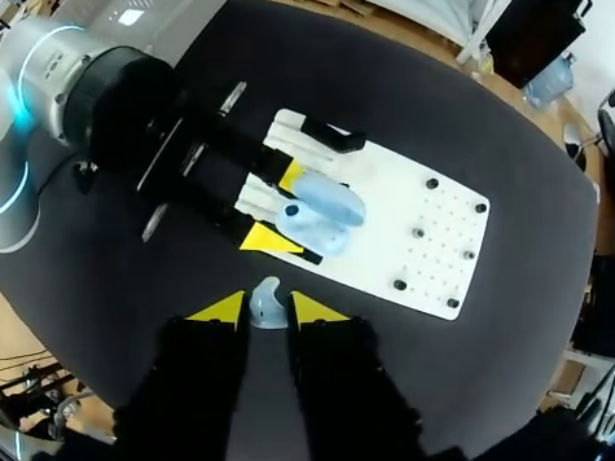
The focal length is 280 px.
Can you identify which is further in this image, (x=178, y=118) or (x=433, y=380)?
(x=433, y=380)

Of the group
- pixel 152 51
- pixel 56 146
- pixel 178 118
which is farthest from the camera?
pixel 56 146

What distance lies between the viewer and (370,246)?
29.2cm

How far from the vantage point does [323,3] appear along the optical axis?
1.087 metres

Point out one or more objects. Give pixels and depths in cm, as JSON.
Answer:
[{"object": "pale blue earbud", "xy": [266, 299], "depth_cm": 10.3}]

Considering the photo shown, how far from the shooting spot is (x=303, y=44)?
30.7 centimetres

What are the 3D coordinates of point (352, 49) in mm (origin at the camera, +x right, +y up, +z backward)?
(69, 242, -311)

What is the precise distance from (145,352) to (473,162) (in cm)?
48.4

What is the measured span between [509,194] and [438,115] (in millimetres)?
156

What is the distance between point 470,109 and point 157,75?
390 mm

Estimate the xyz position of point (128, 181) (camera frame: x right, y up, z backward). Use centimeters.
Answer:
(-21.8, 5.5, -28.1)

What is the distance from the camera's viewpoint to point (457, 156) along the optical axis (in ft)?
1.017

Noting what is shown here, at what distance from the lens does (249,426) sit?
0.278 m

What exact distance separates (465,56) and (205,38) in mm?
1409

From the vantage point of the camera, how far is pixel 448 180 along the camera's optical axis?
30.2 centimetres

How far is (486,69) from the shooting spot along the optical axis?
3.437ft

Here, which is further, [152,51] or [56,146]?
[56,146]

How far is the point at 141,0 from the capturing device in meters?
0.302
